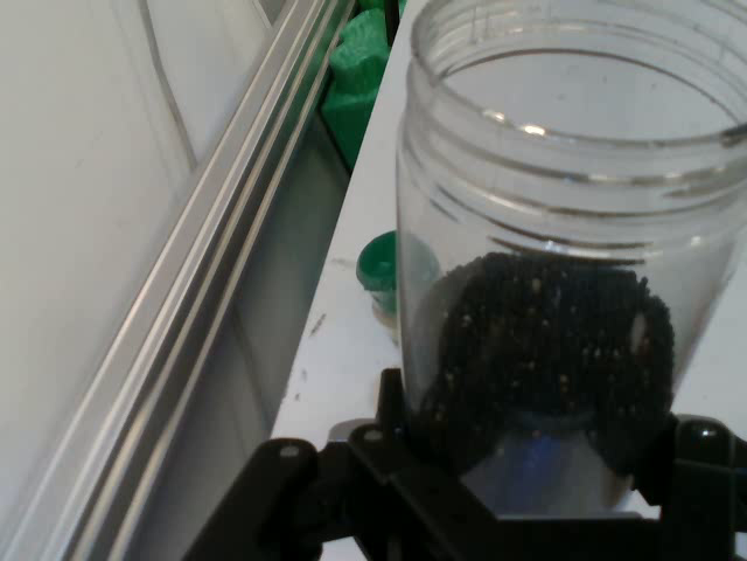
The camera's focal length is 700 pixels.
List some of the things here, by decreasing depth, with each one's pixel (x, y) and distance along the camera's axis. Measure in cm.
1. green plastic object: [358, 63], 80.2 cm
2. green plastic object: [376, 271], 32.2 cm

